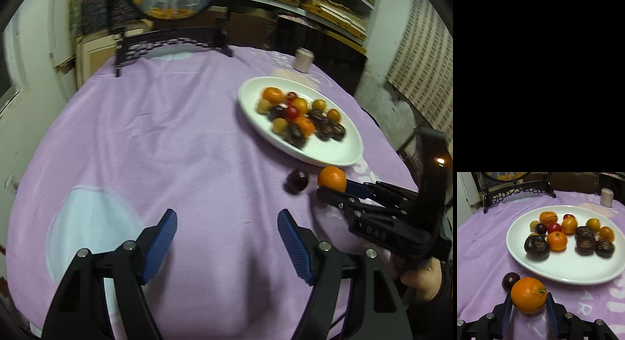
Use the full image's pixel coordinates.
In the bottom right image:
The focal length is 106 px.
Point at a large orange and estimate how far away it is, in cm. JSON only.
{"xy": [528, 295], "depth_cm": 10.1}
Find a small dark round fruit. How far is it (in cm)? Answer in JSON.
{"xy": [511, 280], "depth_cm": 14.2}
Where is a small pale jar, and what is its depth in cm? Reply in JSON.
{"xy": [606, 197], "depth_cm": 29.7}
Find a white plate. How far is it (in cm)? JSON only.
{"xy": [565, 268], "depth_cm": 16.2}
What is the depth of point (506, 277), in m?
0.146
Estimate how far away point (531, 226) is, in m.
0.229
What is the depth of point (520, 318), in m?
0.132
